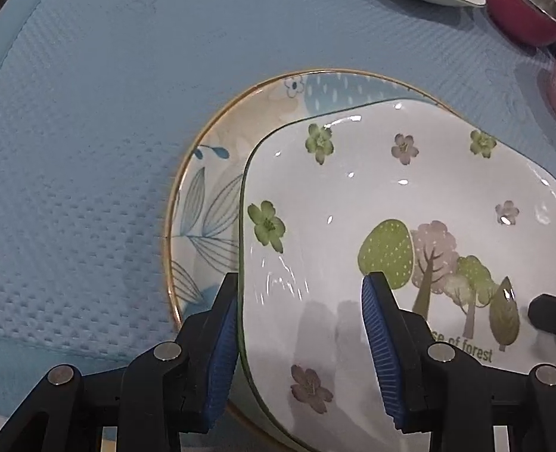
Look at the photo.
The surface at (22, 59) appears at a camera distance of 7 in.
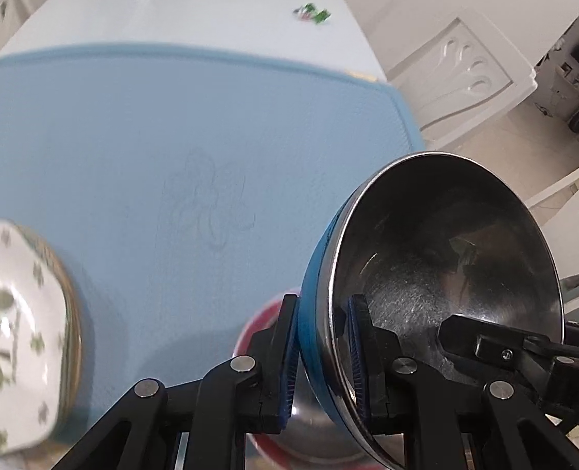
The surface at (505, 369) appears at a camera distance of 5 in.
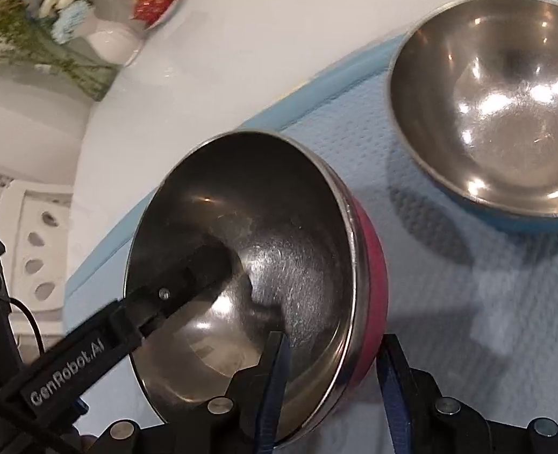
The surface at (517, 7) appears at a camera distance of 4 in.
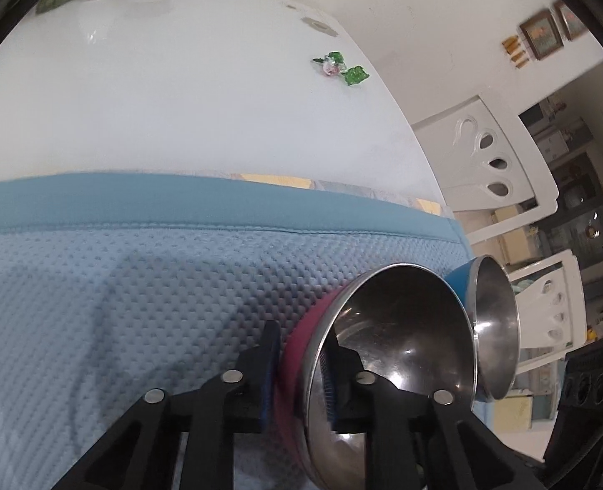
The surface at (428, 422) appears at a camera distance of 2 in.
